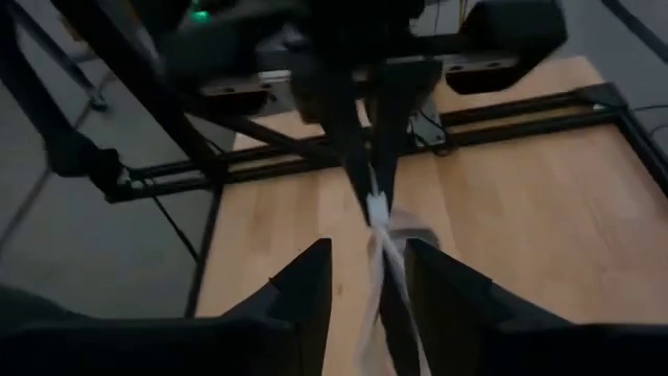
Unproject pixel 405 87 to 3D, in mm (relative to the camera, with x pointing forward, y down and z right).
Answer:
(156, -47, 32)

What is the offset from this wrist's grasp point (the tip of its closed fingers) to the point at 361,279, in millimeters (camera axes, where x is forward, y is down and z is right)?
(410, 120, 28)

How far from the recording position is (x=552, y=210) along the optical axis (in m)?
0.508

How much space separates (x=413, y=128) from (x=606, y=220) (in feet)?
1.073

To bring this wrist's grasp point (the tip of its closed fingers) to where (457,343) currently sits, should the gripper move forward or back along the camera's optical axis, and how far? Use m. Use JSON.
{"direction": "back", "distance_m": 0.043}

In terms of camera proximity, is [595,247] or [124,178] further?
[124,178]

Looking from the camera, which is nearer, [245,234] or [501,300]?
[501,300]

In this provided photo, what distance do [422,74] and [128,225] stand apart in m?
2.023

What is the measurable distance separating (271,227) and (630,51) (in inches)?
83.28

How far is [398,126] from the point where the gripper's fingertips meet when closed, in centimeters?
7.4

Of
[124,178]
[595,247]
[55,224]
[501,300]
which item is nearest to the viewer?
[501,300]

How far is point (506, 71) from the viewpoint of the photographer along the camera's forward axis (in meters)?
0.192

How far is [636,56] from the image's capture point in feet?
5.555

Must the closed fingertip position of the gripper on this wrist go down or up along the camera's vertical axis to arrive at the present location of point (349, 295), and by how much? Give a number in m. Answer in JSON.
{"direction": "down", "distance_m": 0.141}

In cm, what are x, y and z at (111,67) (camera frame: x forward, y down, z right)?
(47.8, -17.4, -32.3)

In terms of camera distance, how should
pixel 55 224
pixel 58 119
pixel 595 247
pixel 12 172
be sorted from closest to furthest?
pixel 595 247 → pixel 58 119 → pixel 55 224 → pixel 12 172

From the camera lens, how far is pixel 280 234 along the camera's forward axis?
604 millimetres

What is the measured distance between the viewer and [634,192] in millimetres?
493

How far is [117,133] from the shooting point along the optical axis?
94.50 inches

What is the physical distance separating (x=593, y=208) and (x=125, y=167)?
0.877 m

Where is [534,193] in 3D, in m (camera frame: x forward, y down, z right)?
(0.530, 0.007, 0.313)

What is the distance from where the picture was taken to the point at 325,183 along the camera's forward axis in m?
0.644

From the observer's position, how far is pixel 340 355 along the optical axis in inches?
18.25

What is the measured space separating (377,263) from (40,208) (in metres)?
2.654

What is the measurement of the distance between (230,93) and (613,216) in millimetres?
549

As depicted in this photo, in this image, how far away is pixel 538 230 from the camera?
19.50 inches
